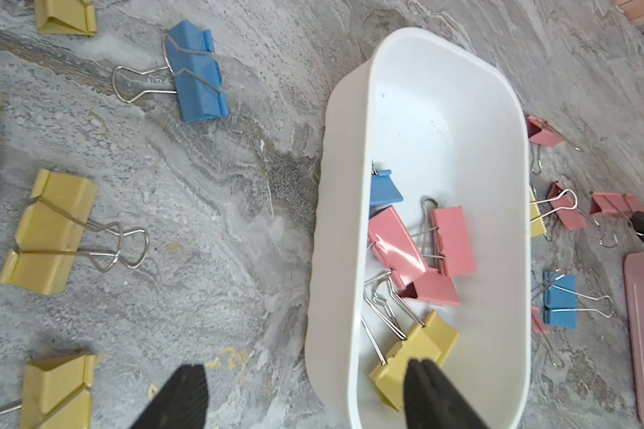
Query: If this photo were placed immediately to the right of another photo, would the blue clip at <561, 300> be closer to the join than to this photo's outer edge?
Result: no
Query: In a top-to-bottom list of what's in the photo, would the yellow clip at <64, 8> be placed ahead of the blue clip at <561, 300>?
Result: yes
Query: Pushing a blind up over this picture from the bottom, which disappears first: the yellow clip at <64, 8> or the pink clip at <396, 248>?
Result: the pink clip
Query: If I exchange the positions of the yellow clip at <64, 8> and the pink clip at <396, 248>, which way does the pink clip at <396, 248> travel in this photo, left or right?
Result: left
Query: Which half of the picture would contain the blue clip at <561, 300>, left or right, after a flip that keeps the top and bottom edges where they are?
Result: left
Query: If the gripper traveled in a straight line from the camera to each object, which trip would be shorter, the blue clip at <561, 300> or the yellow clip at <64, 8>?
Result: the yellow clip
